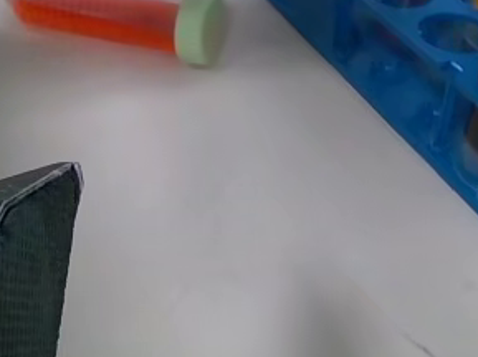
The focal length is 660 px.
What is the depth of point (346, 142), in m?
0.257
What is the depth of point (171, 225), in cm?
22.3
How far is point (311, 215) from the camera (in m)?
0.227
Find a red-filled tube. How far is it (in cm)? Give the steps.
Location: (111, 14)
Edge pixels: (13, 10), (224, 31)
Apparent size = √((224 − 13)² + (31 − 10)²) = 212 px
Physical size ≈ 10.2 cm
Depth = focal length × physical size ÷ apparent size = 660 × 10.2 ÷ 212 = 31.8 cm
